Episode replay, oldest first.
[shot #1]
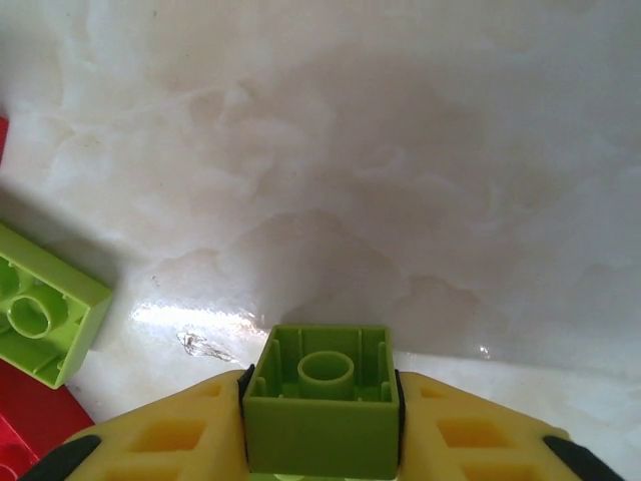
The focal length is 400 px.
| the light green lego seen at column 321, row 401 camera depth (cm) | 8 |
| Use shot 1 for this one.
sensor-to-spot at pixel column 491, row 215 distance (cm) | 9 |
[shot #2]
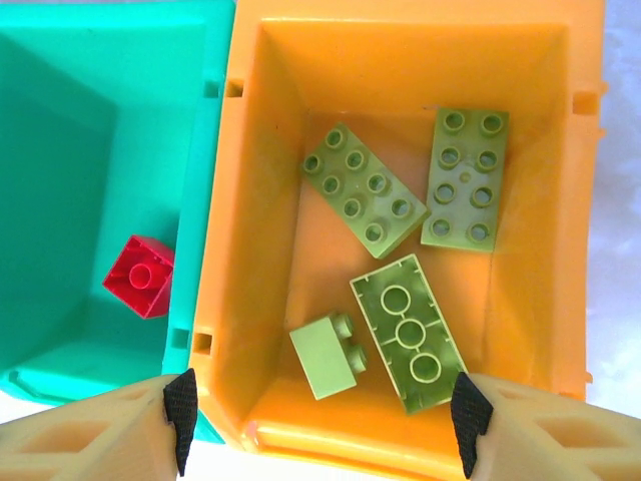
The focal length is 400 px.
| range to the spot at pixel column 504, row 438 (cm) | 7 |
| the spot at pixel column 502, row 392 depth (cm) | 8 |
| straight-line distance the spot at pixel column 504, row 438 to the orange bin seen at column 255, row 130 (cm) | 12 |
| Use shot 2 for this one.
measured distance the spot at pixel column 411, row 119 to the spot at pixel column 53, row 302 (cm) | 21 |
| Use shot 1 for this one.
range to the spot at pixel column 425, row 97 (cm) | 9 |
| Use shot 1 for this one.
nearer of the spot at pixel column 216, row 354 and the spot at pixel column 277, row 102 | spot at pixel column 277, row 102 |
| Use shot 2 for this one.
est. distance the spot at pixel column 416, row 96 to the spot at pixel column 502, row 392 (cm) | 14 |
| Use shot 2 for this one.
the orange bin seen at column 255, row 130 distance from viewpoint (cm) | 14 |
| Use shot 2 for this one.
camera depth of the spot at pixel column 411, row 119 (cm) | 20 |
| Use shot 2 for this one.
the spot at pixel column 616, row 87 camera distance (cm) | 18 |
